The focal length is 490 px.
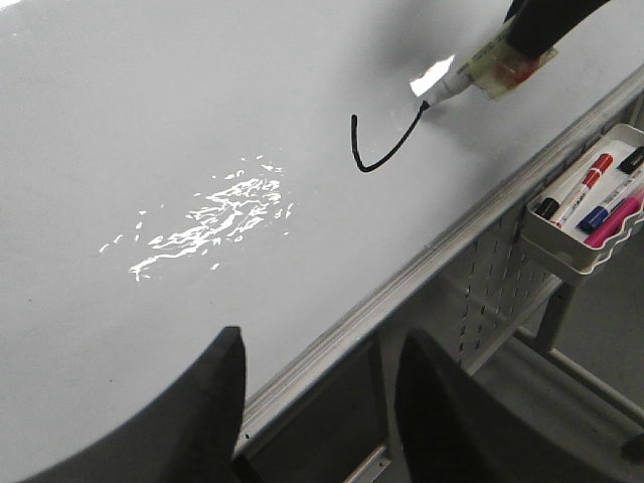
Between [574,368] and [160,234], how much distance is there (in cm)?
107.9

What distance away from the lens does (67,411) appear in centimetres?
24.1

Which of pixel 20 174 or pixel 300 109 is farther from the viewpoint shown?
pixel 300 109

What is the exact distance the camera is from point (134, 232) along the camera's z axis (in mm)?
256

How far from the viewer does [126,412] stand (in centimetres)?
25.1

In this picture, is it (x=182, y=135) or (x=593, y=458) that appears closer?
(x=182, y=135)

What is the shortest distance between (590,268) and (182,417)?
1.753 feet

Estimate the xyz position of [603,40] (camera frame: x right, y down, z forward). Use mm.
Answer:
(219, -141, 392)

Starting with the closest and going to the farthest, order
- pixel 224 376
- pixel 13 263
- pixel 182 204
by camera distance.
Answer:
1. pixel 224 376
2. pixel 13 263
3. pixel 182 204

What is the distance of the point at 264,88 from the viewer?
286 mm

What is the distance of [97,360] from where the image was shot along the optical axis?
0.809 feet

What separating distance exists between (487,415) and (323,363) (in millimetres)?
218

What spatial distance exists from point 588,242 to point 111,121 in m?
0.471

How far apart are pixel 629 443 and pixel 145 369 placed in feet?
3.709

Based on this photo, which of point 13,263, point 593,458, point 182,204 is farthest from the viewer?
point 593,458

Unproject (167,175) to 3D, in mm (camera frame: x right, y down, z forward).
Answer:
(-82, -24, 263)

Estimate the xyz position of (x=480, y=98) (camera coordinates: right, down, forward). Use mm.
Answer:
(106, -83, 336)

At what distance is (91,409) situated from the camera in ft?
0.803

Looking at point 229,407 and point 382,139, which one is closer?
point 229,407

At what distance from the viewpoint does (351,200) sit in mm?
301

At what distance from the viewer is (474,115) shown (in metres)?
0.334

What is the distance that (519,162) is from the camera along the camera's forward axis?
1.151 ft

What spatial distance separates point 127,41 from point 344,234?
0.157 meters
